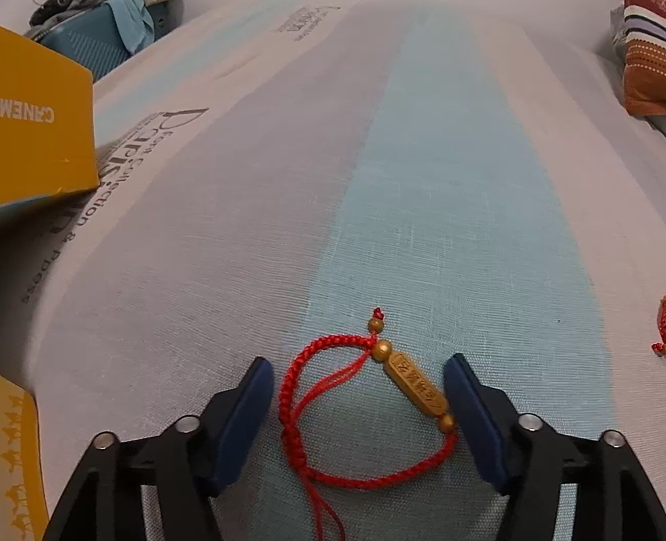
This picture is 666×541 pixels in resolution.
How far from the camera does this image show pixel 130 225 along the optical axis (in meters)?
0.174

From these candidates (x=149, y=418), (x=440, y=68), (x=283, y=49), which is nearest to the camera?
(x=149, y=418)

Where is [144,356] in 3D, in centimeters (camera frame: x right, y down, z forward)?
(-8.4, 3.6, 11.7)

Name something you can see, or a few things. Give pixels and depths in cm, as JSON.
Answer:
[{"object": "striped bed", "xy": [463, 167], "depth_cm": 19.2}]

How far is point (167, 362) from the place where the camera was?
11.5 centimetres

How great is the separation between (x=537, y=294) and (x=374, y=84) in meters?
0.279

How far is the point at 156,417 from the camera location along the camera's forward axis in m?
0.100

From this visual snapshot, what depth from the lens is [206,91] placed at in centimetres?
32.9

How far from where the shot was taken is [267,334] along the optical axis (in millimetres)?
122

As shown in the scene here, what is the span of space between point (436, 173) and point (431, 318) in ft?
0.351

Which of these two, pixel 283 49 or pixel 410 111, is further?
pixel 283 49

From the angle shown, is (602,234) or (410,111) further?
(410,111)

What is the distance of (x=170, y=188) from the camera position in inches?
7.67

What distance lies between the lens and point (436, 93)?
0.281m

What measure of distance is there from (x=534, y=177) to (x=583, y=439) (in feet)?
0.629

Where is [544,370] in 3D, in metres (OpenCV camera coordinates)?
(0.087, 0.041, 0.103)

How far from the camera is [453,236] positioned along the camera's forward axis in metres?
0.151

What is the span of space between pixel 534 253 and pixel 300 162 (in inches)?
6.07
